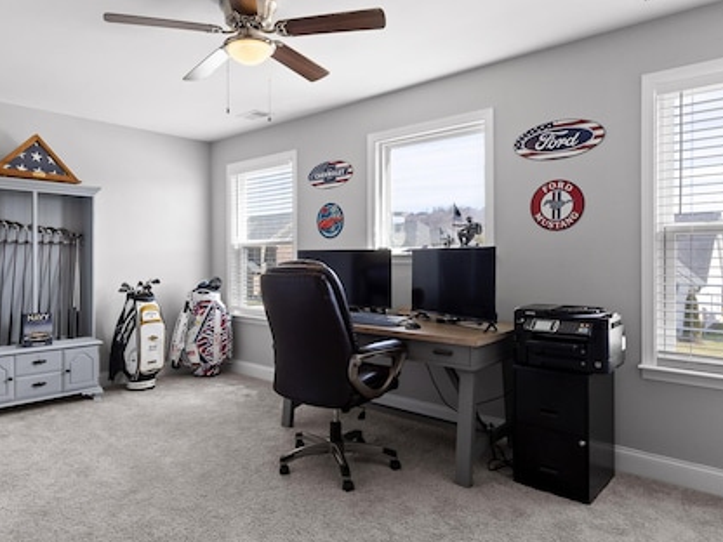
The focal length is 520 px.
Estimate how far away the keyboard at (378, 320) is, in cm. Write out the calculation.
Edge pixels: (350, 315), (406, 320)
Actual size ≈ 38.3 cm
Size in the image = √((406 − 350)² + (320 − 315)²) = 56 px
Depth = focal length × actual size ÷ size in the image = 520 × 38.3 ÷ 56 = 355.6 cm
